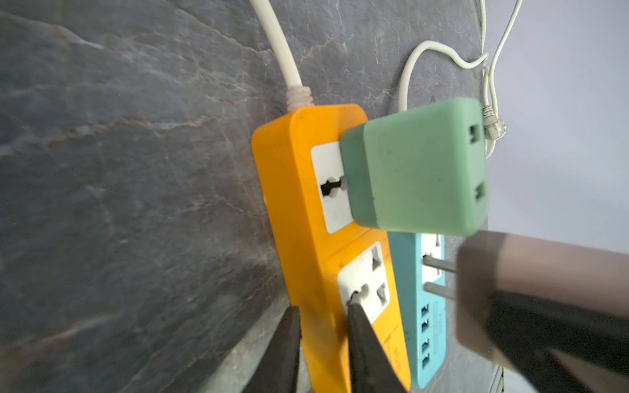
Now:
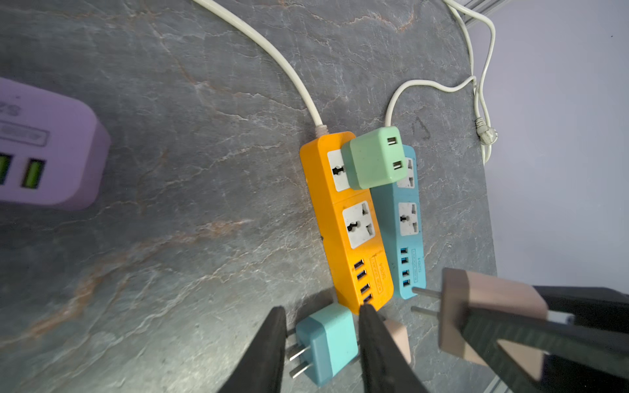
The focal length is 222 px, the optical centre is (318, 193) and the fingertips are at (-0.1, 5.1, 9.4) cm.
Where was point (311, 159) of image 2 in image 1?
[275, 160]
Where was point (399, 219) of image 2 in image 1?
[421, 262]
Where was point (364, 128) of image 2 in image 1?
[369, 105]
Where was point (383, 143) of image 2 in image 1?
[462, 139]
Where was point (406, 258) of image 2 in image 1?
[427, 321]
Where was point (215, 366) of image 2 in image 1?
out of view
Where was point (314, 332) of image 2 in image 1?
out of view
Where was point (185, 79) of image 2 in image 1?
out of view
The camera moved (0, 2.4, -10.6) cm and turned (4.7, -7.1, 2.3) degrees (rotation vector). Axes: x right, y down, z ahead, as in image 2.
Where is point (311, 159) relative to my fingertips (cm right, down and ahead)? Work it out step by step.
Same point in image 1: (275, 160)
Lens distortion: small
Corrected for the turn = (275, 160) rotated by (-4.7, 7.1, -2.3) degrees = (302, 180)
Disparity in y = 180 - 159 = 21 px
Pixels from centre = 180 - 193 = -13 px
Depth = (focal length * move down - pixels from centre * move ahead) / disparity = (222 * 2.4 - (-13) * (-10.6)) / 21 = (532.8 - 137.8) / 21 = 395 / 21 = 18.8 cm
Right of the camera ≈ -0.6 cm
Down from the camera ≈ -2.6 cm
Offset = (right, down, depth) - fingertips = (-0.6, -2.6, 18.8) - (-0.1, 5.1, 9.4) = (-0.5, -7.7, 9.4) cm
Between the fingers? no
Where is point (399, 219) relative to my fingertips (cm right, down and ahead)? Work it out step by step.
Same point in image 1: (421, 262)
Lens distortion: small
Corrected for the turn = (421, 262) rotated by (-4.7, 7.1, -2.3) degrees = (464, 283)
Disparity in x = 464 - 399 = 65 px
Pixels from centre = 464 - 318 = 146 px
Depth = (focal length * move right - pixels from centre * move ahead) / disparity = (222 * 0 - 146 * (-10.6)) / 65 = (0 - (-1547.6)) / 65 = 1547.6 / 65 = 23.8 cm
Right of the camera = (x - centre x) * depth / focal length = (399 - 318) * 23.8 / 222 = 8.7 cm
Down from the camera = (y - centre y) * depth / focal length = (219 - 193) * 23.8 / 222 = 2.8 cm
Offset = (right, down, depth) - fingertips = (8.7, 2.8, 23.8) - (-0.1, 5.1, 9.4) = (8.8, -2.3, 14.4) cm
Between the fingers? no
